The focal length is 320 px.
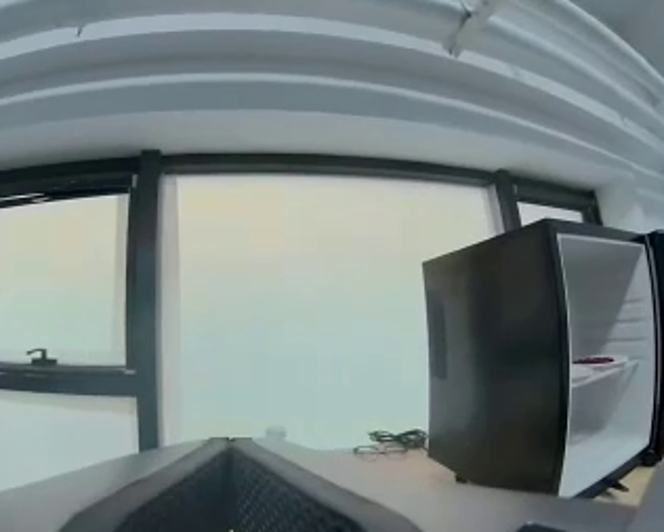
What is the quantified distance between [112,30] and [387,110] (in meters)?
0.961

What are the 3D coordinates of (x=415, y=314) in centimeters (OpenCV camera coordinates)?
(34.7, 19.6, 136.2)

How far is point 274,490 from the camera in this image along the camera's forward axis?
0.080 meters

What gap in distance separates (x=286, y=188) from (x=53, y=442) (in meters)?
1.377

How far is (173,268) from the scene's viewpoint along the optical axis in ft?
3.545

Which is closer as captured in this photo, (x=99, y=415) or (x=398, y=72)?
(x=99, y=415)

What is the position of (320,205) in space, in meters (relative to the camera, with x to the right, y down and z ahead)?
(-0.042, -0.250, 1.322)

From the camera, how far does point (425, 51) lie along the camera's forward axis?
1.108m

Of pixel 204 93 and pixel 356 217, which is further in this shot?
pixel 356 217

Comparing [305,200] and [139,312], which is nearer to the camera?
[139,312]

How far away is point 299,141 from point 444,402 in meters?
0.997

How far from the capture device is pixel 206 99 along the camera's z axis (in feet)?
3.031

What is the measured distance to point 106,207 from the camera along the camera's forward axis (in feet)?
3.261

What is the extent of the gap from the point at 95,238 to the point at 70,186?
0.249 meters

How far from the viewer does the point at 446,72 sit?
122.3 centimetres

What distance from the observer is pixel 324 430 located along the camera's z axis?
1.147 m

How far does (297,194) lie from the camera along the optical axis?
129.9 cm

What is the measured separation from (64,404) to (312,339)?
3.196ft

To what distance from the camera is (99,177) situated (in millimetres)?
981

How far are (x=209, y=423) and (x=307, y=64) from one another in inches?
53.48

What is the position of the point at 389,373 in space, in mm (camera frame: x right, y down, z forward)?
(242, 420, 1274)
